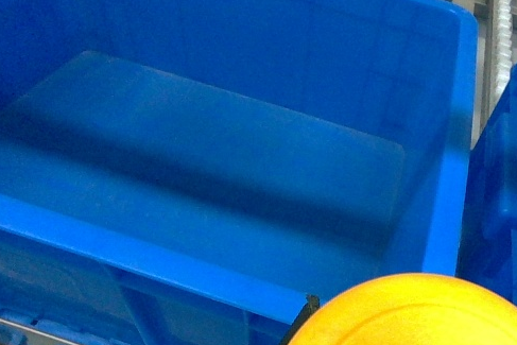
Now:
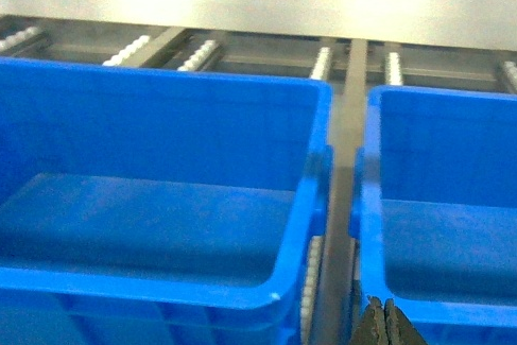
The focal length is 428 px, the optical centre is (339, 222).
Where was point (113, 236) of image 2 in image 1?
[164, 148]
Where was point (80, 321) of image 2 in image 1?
[134, 292]
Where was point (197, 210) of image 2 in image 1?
[265, 137]
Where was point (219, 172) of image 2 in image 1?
[298, 95]
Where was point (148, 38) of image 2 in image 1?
out of view
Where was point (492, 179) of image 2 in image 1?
out of view
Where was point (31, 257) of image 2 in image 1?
[68, 155]
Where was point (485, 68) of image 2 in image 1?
out of view
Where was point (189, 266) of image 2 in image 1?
[249, 207]
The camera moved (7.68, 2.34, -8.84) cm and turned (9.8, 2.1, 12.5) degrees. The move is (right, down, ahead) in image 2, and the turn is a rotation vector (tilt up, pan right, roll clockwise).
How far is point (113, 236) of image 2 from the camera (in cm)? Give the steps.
Same point in image 1: (164, 148)
Lens distortion: small
Without the rotation = (164, 148) rotated by (-9.8, -2.1, -12.5) degrees = (143, 262)
Shift in x = 143 - 113 = 30 px
Pixels from centre = 143 - 339 = -196 px
Depth = (focal length * move right - pixels from centre * move ahead) / shift = (428 * 7.68 - (-196) * (-8.84)) / 30 = (3287.04 - 1732.64) / 30 = 1554.4 / 30 = 51.8 cm
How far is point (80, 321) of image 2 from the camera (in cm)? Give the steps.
Same point in image 1: (134, 292)
Lens distortion: small
Without the rotation = (134, 292) rotated by (-9.8, -2.1, -12.5) degrees = (133, 420)
Shift in y = 420 - 321 = 99 px
Pixels from centre = 420 - 222 = 198 px
Depth = (focal length * move down - pixels from centre * move ahead) / shift = (428 * 2.34 - 198 * (-8.84)) / 99 = (1001.52 - (-1750.32)) / 99 = 2751.84 / 99 = 27.8 cm
